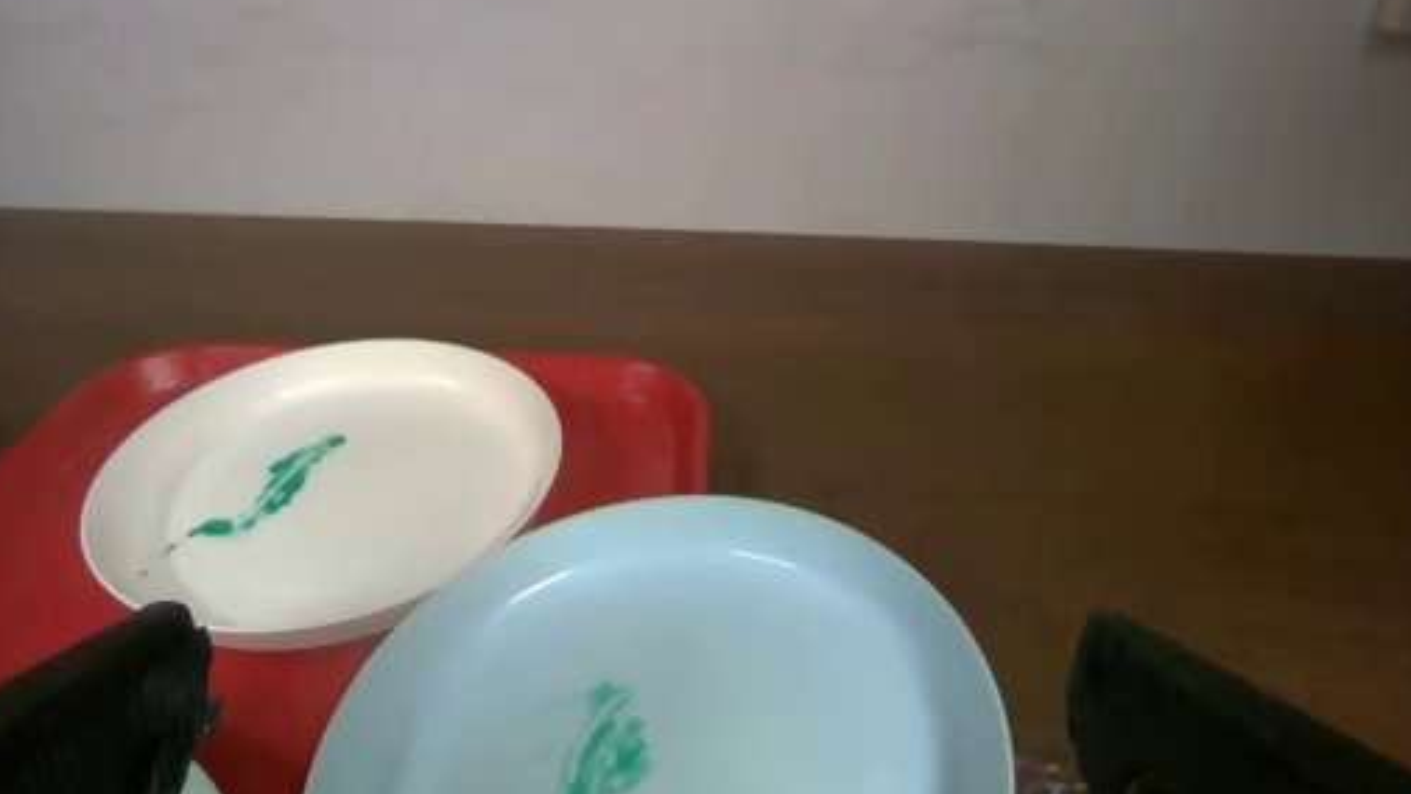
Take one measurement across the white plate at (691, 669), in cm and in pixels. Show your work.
Real size: about 17.8 cm
Edge pixels: (370, 662), (982, 662)
Size in the image = 982 - 370 = 612 px
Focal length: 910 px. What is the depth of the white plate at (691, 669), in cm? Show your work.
Distance = focal length * real size / size in the image = 910 * 17.8 / 612 = 26.5 cm
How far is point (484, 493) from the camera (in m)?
0.375
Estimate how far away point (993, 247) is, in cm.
59.4
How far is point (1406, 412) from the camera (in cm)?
42.4
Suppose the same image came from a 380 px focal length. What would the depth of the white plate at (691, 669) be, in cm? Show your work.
Distance = focal length * real size / size in the image = 380 * 17.8 / 612 = 11.1 cm
